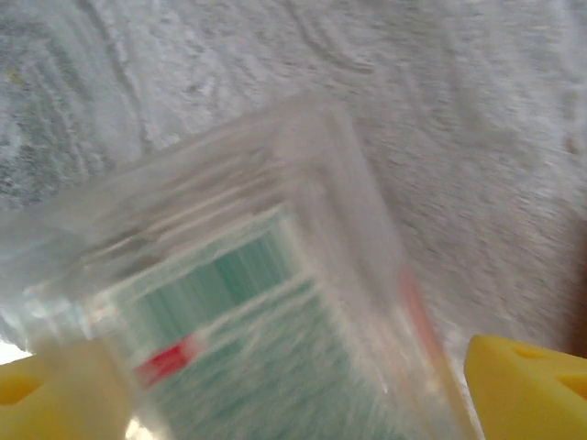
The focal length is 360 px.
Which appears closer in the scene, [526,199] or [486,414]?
[486,414]

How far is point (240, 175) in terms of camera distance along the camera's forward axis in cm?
10.3

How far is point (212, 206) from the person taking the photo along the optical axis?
102mm

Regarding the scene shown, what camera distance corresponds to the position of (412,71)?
0.111 m

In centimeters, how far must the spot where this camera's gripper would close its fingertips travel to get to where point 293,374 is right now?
1.7

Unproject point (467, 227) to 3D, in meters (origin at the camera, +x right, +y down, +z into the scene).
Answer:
(0.056, 0.002, 0.118)

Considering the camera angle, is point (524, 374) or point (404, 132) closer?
point (524, 374)

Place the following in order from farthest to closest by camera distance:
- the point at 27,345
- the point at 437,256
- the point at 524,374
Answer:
the point at 437,256, the point at 27,345, the point at 524,374

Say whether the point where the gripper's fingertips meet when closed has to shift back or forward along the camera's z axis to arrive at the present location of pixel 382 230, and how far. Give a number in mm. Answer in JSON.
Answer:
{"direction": "forward", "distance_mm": 20}

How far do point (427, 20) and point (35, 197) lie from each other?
124 mm

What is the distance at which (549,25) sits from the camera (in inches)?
4.70

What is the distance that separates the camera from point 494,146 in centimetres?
11.8

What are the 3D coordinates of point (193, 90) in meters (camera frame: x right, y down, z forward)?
(-0.029, -0.036, 0.099)

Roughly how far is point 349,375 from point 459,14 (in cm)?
11.9

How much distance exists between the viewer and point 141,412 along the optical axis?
0.331 ft

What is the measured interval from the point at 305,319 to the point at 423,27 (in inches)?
3.80

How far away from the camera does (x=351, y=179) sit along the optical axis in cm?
11.0

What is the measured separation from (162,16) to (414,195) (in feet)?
0.292

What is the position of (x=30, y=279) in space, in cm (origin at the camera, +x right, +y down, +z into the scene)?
(-7.1, 1.6, 9.4)

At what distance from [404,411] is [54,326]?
0.109 meters

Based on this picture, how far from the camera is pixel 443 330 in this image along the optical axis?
0.119 meters

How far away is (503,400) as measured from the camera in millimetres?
76

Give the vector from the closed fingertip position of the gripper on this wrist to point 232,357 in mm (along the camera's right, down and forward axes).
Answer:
(-20, 5, 11)

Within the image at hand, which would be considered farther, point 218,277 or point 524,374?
point 218,277

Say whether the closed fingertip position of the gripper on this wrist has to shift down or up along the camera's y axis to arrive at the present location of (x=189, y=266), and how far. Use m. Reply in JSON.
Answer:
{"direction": "up", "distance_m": 0.022}

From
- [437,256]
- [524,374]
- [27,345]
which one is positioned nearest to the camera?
[524,374]
